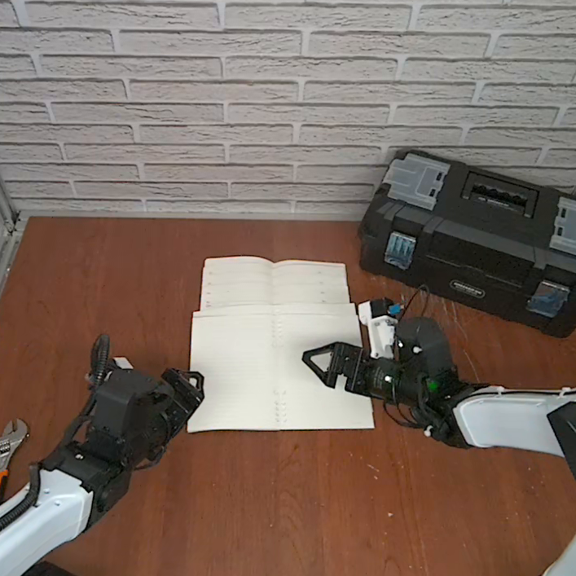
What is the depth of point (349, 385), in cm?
82.5
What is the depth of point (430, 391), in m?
0.754
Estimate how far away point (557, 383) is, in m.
0.991
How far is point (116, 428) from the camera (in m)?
0.660
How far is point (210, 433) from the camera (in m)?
0.935
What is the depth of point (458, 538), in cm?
84.0
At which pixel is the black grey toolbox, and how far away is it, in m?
(527, 255), 0.957 m
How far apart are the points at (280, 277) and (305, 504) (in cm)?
42.8
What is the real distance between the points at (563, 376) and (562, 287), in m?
0.164
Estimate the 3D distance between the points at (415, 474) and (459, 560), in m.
0.128
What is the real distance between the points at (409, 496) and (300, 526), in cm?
17.1
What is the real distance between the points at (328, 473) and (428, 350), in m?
0.285
